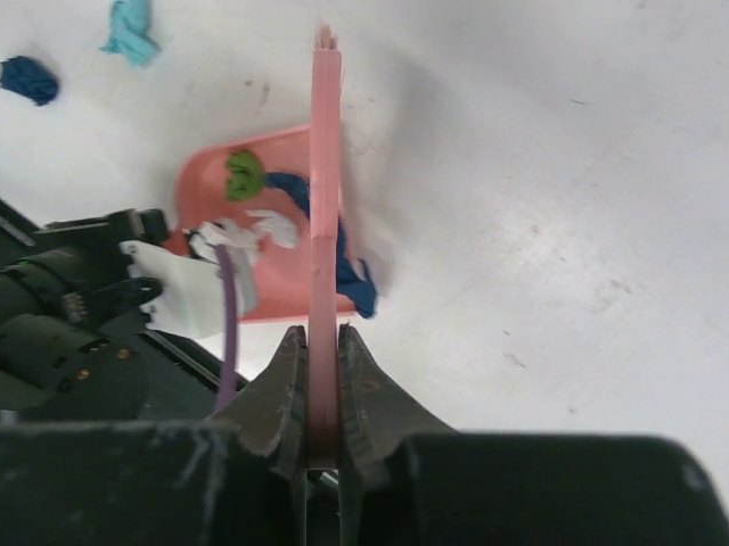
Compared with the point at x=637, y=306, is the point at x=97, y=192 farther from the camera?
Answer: Yes
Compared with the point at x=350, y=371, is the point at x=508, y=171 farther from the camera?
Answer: Yes
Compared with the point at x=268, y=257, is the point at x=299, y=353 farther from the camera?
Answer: No
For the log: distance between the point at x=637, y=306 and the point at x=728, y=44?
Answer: Approximately 6.9 inches
